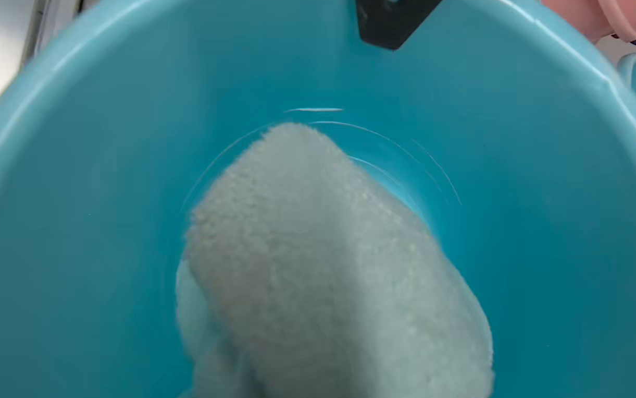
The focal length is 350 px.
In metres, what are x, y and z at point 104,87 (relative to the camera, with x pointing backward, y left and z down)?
(-0.102, 0.059, -0.030)

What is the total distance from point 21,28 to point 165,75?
17.9 centimetres

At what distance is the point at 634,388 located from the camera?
0.114 meters

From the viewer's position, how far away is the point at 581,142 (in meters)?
0.123

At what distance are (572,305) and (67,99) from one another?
0.612 ft

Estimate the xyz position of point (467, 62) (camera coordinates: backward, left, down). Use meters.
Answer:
(-0.132, -0.061, -0.052)

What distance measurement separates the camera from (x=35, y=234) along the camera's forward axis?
0.098m

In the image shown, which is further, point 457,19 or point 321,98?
point 321,98

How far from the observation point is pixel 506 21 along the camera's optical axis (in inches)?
4.45

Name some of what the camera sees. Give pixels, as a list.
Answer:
- pale mint cloth (326, 288)

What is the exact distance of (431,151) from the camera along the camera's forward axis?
0.180m

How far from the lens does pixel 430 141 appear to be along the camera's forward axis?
176 millimetres

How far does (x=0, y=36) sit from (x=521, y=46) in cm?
28.2

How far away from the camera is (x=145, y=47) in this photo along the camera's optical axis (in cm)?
10.5

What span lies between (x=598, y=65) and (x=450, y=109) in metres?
0.058

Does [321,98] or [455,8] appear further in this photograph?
[321,98]

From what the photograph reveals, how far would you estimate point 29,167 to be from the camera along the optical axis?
9.3 cm

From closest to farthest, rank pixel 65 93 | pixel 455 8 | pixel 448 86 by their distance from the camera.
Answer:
1. pixel 65 93
2. pixel 455 8
3. pixel 448 86
